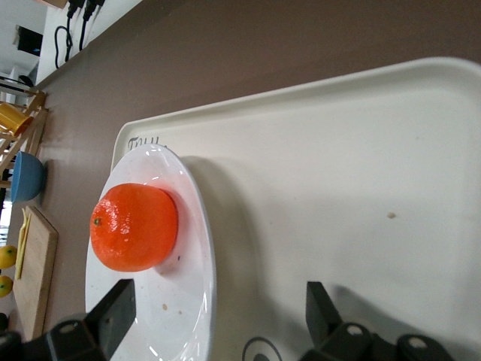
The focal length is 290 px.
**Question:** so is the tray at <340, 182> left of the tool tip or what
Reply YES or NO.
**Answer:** NO

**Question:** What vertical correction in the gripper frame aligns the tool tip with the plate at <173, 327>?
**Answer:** 7.3 centimetres down

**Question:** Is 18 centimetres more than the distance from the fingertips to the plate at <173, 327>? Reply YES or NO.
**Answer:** YES

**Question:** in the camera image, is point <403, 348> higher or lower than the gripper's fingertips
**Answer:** lower

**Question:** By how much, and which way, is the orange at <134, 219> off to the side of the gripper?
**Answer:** 6.8 centimetres left

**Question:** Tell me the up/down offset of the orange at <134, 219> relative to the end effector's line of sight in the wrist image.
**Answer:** 2.6 centimetres up

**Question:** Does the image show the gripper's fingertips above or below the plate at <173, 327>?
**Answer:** above

